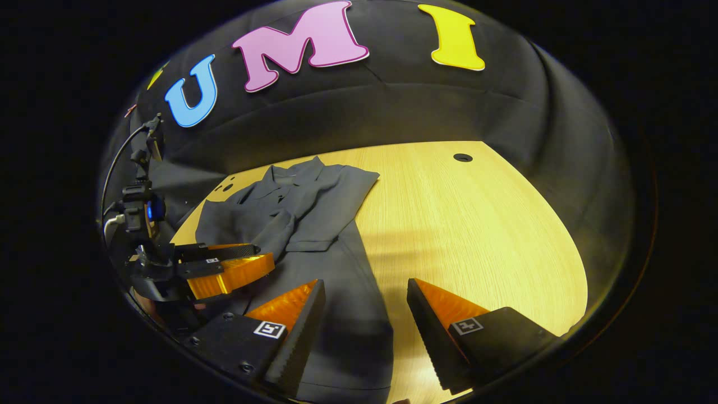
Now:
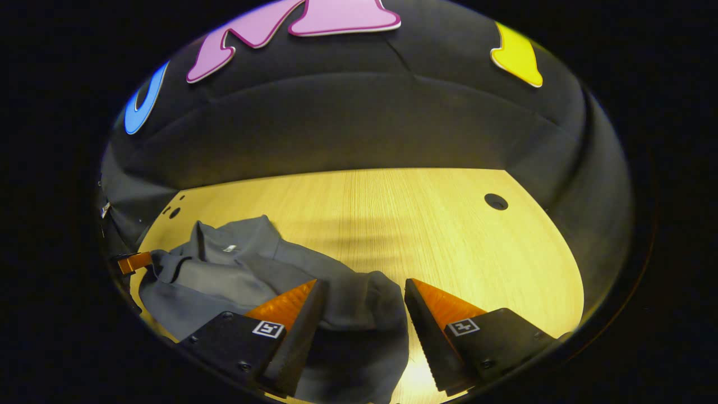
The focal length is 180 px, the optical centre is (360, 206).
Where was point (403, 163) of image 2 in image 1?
[394, 141]
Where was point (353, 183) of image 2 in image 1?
[361, 154]
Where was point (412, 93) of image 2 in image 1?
[386, 96]
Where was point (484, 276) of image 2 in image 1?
[437, 192]
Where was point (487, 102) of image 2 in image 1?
[441, 91]
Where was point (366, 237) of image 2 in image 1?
hidden
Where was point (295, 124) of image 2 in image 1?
[322, 121]
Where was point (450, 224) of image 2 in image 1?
[419, 169]
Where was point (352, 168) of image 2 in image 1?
[361, 147]
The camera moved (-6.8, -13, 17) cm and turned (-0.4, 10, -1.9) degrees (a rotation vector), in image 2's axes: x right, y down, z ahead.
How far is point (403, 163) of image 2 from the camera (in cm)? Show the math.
Match in image 1: (394, 141)
Lens distortion: too large to triangulate
Estimated depth ≈ 35.9 cm
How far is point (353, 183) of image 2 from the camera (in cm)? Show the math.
Match in image 1: (361, 154)
Lens distortion: too large to triangulate
Estimated depth ≈ 34.4 cm
